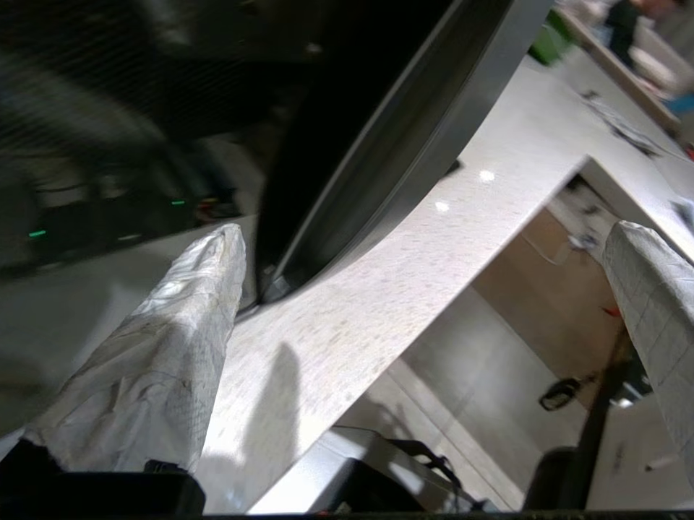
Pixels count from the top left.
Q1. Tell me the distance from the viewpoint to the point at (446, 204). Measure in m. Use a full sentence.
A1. The point at (446, 204) is at a depth of 0.47 m.

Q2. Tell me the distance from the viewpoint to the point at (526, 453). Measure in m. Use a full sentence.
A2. The point at (526, 453) is at a depth of 1.29 m.

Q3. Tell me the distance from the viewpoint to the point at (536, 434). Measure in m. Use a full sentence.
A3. The point at (536, 434) is at a depth of 1.35 m.

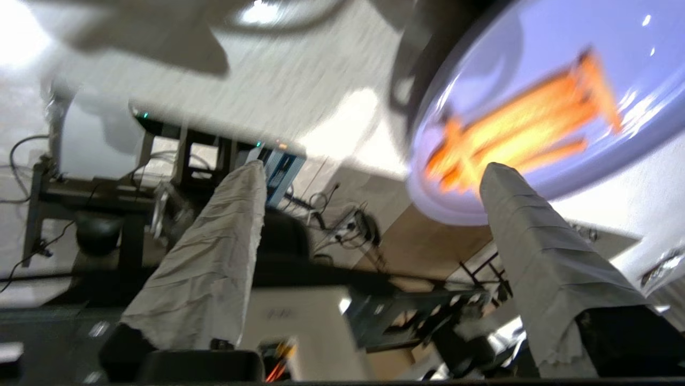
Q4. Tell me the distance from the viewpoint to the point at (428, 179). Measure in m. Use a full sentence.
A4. The point at (428, 179) is at a depth of 0.24 m.

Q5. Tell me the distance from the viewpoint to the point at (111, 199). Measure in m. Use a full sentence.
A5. The point at (111, 199) is at a depth of 1.10 m.

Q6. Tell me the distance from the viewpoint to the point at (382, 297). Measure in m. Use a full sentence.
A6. The point at (382, 297) is at a depth of 0.45 m.

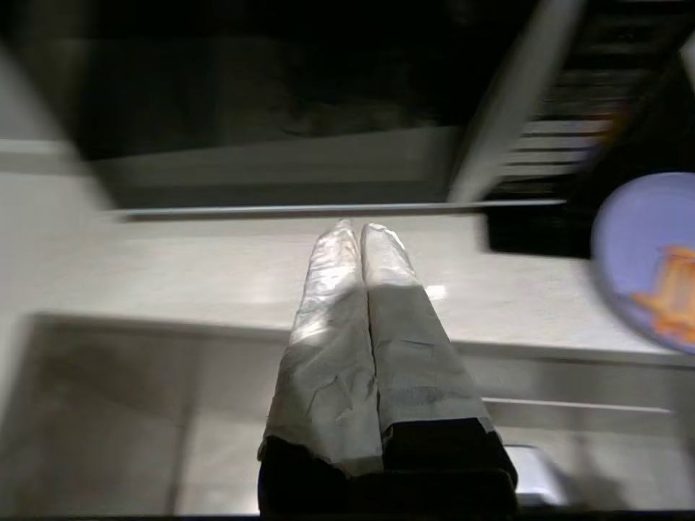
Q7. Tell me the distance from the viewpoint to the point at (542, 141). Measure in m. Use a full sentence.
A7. The point at (542, 141) is at a depth of 0.43 m.

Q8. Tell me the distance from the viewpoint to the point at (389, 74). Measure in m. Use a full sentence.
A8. The point at (389, 74) is at a depth of 0.36 m.

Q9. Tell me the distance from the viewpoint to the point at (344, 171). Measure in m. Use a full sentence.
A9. The point at (344, 171) is at a depth of 0.46 m.

